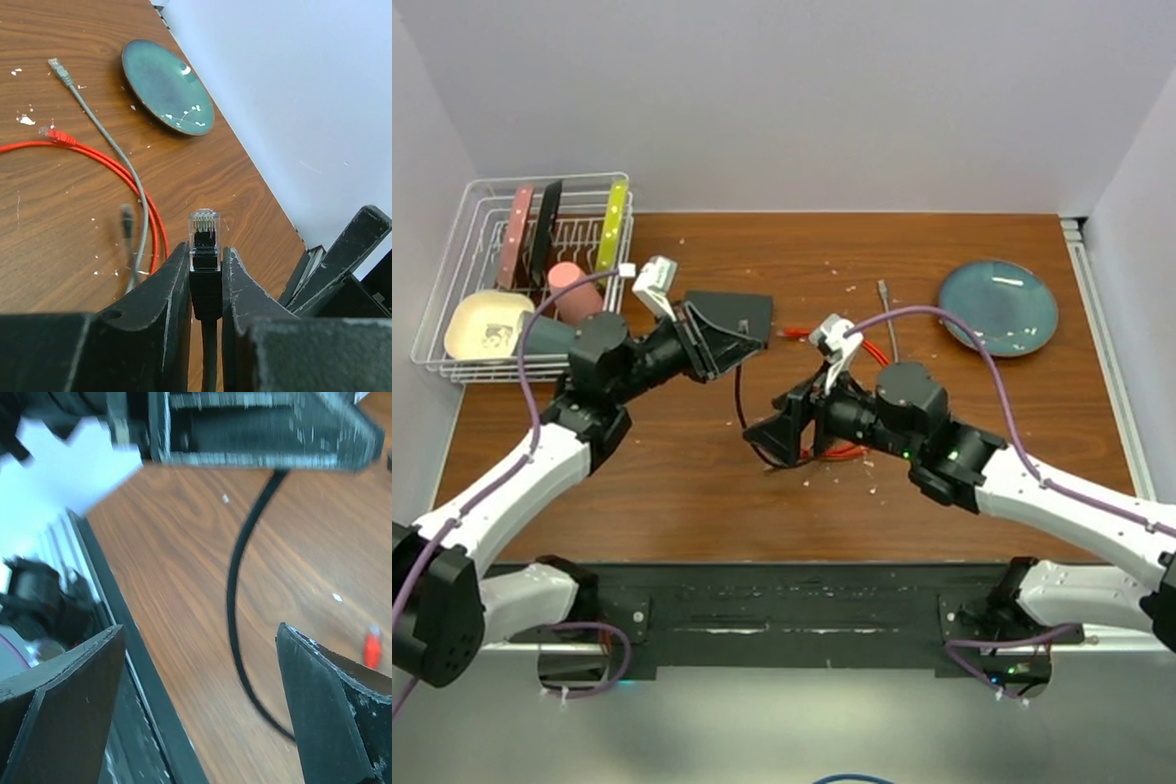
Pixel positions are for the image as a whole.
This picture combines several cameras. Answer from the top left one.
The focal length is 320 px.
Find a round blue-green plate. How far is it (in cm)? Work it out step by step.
Location: (167, 85)
Opposite edges: (125, 45), (209, 129)
Apparent size = sqrt((209 - 125)**2 + (129 - 45)**2) = 119 px
True size ~ 20.9 cm
Distance from the camera = focal length * true size / apparent size = 320 * 20.9 / 119 = 56.2 cm
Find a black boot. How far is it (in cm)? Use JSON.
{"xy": [206, 286], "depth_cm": 12.3}
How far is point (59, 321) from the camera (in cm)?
3.3
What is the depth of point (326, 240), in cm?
81.3
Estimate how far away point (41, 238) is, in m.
0.34
